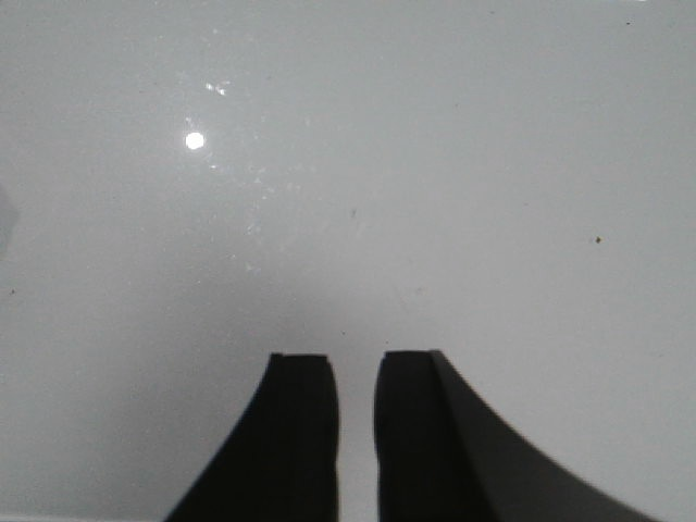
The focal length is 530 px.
Determine whether the spot at column 84, row 337 is positioned at a distance of less than 20 inches from the camera.

Yes.

From the camera, how far is the spot at column 431, row 223? Report lengths in inches.

13.0

Estimate how far from the lens the spot at column 644, row 463 is. Report lengths in inches.

11.3

The spot at column 347, row 299 is how far from the camera? Report lengths in inches.

12.3

From the camera, how far is the spot at column 271, row 222? Report lengths in inches.

12.9

Distance, the spot at column 315, row 109 to the spot at column 271, row 222? Report lengths in inches.

3.4

Is the spot at column 356, row 185 out past 9 inches from the camera?

Yes.

